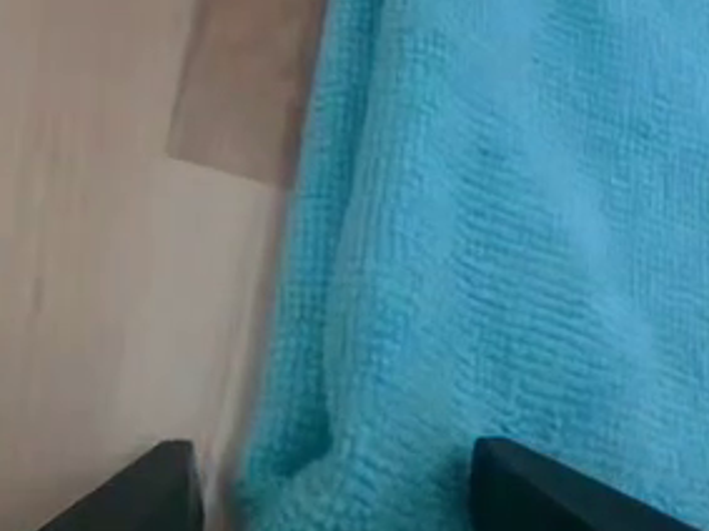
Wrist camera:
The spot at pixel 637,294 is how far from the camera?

Somewhere near 13.3 cm.

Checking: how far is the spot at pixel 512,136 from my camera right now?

It's about 13.2 cm away.

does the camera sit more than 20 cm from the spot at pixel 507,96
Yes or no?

no

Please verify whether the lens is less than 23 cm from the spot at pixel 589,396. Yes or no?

yes

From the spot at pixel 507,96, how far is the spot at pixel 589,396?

Approximately 4.8 cm.

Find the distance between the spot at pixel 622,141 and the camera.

Looks like 14.2 cm.

